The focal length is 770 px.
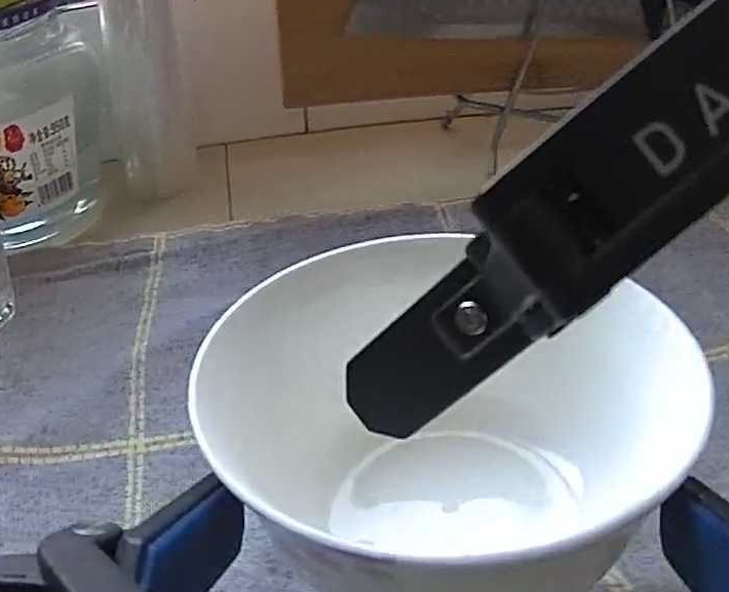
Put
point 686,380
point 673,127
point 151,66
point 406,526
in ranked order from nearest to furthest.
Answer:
1. point 673,127
2. point 686,380
3. point 406,526
4. point 151,66

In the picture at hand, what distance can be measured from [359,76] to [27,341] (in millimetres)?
214

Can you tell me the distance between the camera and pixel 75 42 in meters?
0.38

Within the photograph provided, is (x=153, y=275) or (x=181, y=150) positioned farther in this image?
(x=181, y=150)

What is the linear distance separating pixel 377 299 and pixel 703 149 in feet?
0.39

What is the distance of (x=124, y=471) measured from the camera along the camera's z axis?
0.26 metres

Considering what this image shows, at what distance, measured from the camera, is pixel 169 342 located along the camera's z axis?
31.5 cm

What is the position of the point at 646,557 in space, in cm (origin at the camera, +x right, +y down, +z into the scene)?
(8.6, 8.2, 21.7)

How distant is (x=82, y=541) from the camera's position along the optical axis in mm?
99

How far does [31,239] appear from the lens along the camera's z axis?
38.9 centimetres

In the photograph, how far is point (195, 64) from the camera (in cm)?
45.8

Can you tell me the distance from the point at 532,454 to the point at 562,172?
0.10m

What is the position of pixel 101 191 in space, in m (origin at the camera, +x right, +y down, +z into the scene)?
(-0.151, -0.059, 0.418)

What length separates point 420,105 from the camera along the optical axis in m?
0.50

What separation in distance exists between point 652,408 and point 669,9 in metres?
0.33

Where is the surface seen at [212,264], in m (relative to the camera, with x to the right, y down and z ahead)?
(-0.074, -0.015, 0.365)

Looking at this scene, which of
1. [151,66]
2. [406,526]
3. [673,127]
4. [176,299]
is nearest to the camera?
[673,127]

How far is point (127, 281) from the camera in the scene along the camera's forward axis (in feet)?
1.18

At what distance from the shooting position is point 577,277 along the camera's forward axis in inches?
3.52

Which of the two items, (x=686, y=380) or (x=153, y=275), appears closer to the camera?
(x=686, y=380)

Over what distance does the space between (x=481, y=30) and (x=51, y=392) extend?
0.922 feet

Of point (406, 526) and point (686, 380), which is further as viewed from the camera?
point (406, 526)

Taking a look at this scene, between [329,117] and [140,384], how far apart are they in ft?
0.85
